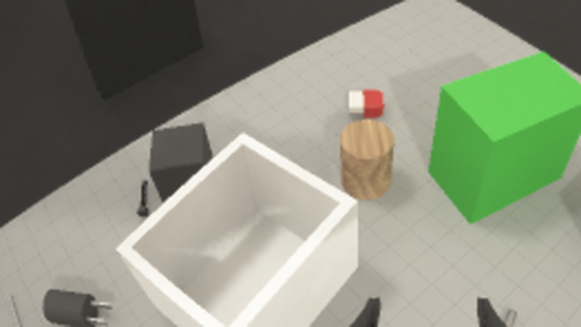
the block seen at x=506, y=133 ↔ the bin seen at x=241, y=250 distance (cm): 21.0
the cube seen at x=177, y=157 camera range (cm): 41.1
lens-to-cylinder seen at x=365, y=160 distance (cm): 38.4
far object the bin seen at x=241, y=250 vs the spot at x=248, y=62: spot at x=248, y=62
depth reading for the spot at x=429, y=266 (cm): 37.6
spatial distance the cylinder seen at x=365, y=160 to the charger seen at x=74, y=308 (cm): 23.8
